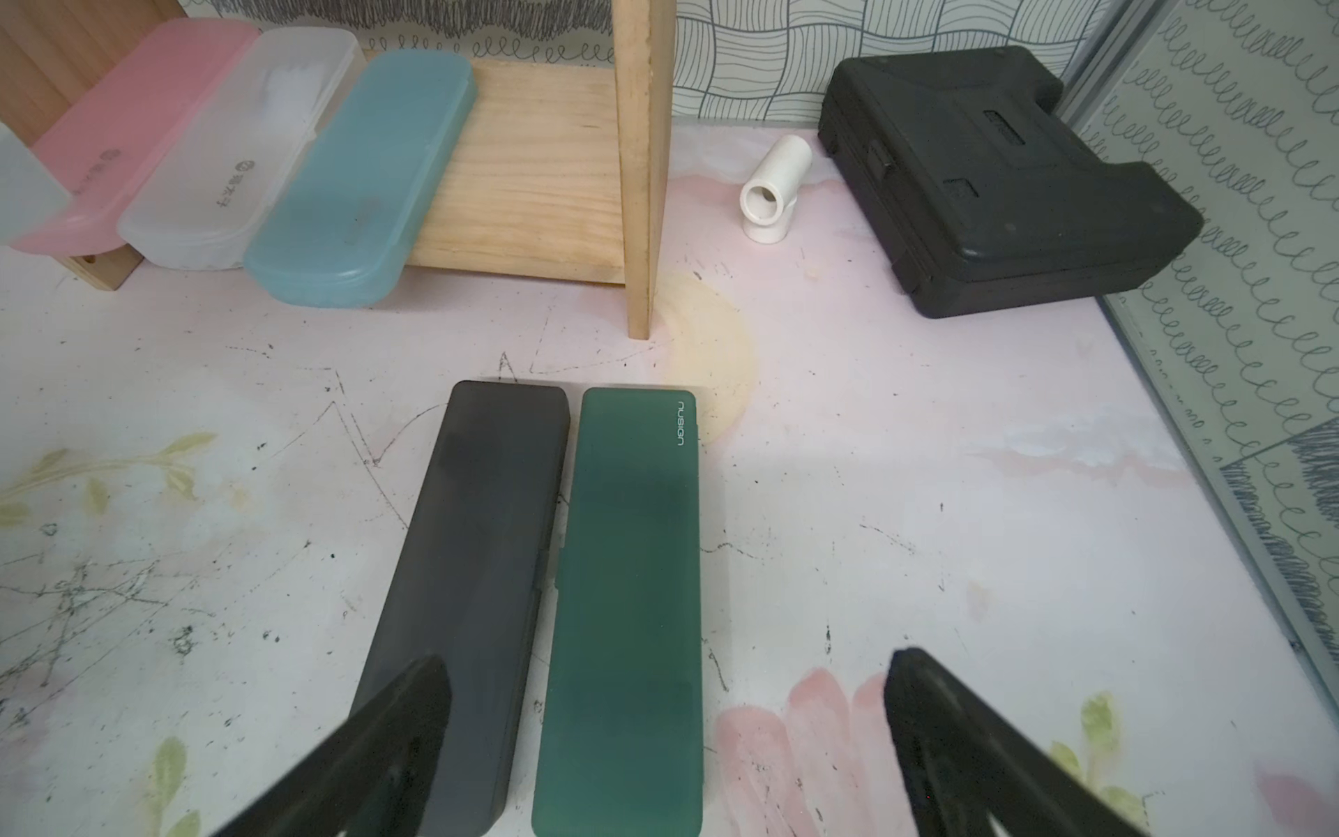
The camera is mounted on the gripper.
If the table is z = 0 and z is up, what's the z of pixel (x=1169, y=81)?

~7.1 centimetres

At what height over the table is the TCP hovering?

~15.5 centimetres

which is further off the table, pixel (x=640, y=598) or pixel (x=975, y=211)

pixel (x=975, y=211)

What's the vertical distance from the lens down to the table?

~26.3 centimetres

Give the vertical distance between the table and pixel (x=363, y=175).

~8.5 centimetres

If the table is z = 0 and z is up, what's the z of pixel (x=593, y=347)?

~0.0 centimetres

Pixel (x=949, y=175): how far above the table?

~6.5 centimetres

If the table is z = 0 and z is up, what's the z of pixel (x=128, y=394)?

~0.0 centimetres

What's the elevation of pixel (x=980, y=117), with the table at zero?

~6.6 centimetres

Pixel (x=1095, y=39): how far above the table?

~6.8 centimetres

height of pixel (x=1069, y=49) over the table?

~5.7 centimetres

